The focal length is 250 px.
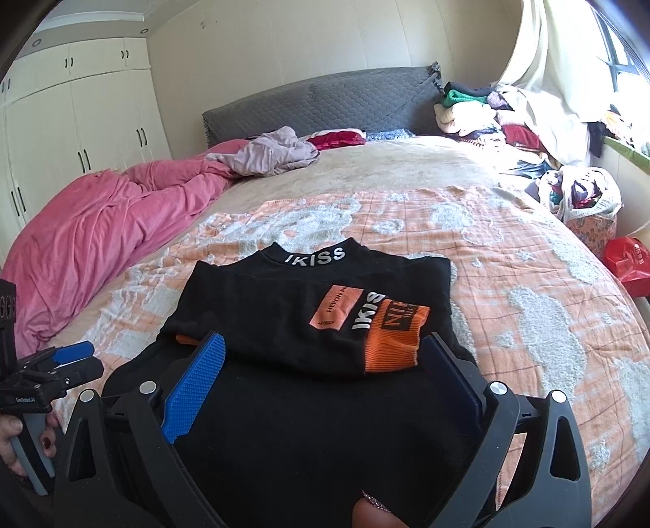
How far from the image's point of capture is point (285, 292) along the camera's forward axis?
1.046ft

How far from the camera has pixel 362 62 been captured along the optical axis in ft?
5.28

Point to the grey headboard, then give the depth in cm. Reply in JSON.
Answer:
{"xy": [325, 98], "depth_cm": 170.6}

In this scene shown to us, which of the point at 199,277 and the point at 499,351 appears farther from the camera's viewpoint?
the point at 199,277

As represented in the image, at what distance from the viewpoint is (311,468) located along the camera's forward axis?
14.2 centimetres

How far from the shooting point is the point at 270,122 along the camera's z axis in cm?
187.9

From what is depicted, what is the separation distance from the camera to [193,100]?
197.3cm

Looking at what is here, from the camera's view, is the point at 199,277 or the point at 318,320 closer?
the point at 318,320

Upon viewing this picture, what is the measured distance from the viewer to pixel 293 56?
1.66 meters

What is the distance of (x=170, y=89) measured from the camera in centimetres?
190.1

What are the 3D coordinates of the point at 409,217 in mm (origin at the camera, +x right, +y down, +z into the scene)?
(175, -99, 477)

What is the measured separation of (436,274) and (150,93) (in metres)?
3.37

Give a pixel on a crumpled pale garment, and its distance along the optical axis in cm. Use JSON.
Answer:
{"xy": [276, 154], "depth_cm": 111.6}

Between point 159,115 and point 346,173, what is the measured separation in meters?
2.76

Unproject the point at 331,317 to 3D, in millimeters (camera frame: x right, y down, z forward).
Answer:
(9, 56, 269)

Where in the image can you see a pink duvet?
[101,227]

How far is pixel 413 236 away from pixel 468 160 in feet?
2.25

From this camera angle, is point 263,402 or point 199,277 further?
point 199,277

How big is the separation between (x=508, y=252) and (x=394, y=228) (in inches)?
8.46

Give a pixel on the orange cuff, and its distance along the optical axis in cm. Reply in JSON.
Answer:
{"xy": [393, 341], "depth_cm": 22.7}

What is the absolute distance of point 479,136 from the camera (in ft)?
3.72
